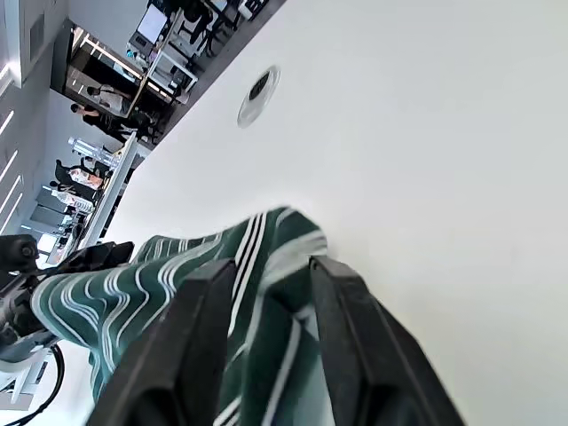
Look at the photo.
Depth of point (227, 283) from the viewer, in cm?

9.3 cm

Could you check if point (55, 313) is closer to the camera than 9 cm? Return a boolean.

False

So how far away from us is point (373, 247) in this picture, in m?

0.140 m

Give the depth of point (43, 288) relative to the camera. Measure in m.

0.224 m

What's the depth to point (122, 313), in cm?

19.1 cm

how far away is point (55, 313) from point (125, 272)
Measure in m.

0.074 m

